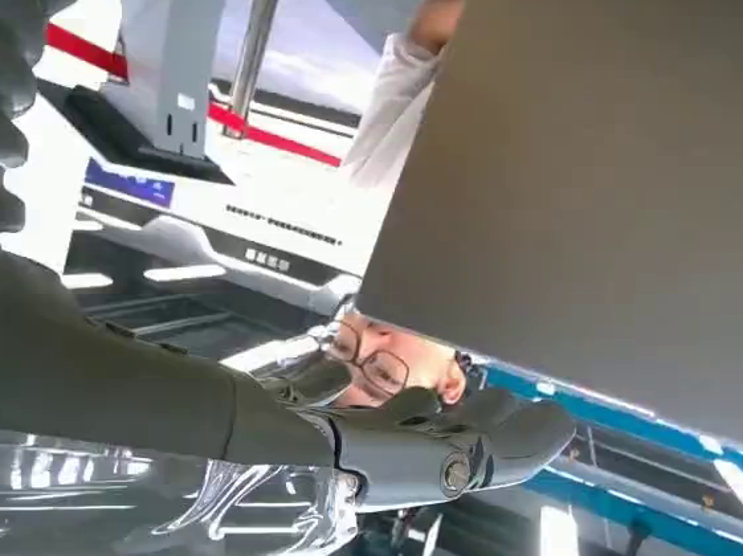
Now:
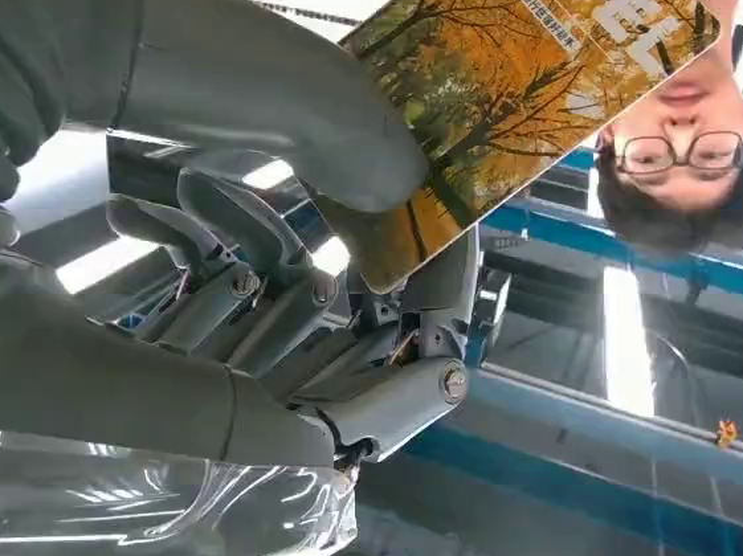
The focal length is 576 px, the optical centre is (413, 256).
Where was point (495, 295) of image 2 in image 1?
[424, 535]
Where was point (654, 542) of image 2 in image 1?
out of view
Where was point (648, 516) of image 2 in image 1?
out of view
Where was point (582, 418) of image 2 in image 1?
out of view
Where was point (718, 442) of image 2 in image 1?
out of view
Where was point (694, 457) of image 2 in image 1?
out of view
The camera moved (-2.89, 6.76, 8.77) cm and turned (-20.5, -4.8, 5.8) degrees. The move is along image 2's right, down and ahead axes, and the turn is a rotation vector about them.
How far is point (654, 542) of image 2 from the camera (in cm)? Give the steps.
Same point in image 1: out of view, so can't triangulate
Estimated depth ≈ 240.3 cm
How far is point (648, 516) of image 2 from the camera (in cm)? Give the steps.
Same point in image 1: out of view, so can't triangulate
Estimated depth ≈ 238.0 cm
